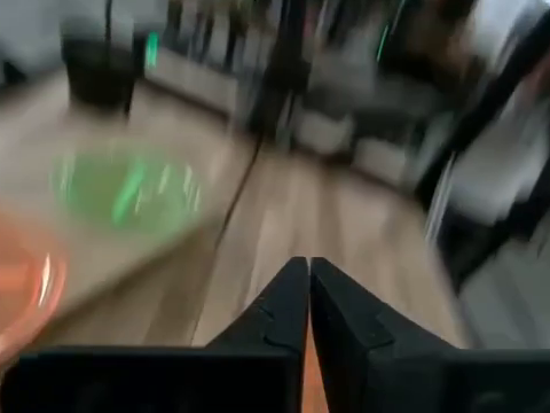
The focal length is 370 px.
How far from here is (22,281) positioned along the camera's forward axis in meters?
0.293

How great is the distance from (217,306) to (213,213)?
0.110m

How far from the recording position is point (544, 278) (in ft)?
8.167

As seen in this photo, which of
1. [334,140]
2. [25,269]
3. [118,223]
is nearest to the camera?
[25,269]

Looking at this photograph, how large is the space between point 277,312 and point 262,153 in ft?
2.121

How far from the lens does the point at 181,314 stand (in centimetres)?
37.6

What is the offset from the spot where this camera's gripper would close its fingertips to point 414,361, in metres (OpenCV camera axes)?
(0.006, -0.001, -0.065)

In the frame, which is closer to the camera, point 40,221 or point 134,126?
point 40,221

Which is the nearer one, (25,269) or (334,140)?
(25,269)

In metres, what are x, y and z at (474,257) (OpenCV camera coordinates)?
(0.485, 0.124, 0.890)

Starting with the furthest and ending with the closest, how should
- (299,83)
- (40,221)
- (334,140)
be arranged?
(334,140)
(299,83)
(40,221)

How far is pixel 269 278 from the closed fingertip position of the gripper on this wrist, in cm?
36.1

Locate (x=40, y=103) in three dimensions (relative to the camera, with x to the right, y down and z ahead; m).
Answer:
(-0.350, -0.153, 0.554)

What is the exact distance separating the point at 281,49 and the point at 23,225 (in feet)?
1.655

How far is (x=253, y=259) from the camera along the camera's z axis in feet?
1.567

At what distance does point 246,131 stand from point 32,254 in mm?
493

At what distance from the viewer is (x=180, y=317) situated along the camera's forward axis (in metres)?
0.375

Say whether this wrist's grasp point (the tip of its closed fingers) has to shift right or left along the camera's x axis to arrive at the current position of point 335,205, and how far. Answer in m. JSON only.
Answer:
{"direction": "right", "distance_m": 0.095}

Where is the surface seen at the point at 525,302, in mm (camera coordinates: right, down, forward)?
(1478, 564, 2150)

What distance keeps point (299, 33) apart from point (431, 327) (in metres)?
0.523

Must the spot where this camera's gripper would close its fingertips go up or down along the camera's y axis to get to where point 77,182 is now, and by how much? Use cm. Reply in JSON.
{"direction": "up", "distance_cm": 4.5}

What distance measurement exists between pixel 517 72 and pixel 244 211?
52.2 centimetres

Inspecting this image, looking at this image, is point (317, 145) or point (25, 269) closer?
point (25, 269)

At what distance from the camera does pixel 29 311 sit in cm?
27.8

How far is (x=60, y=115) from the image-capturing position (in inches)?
21.70

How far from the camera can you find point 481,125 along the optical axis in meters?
0.686

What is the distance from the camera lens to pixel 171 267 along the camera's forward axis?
1.372 feet
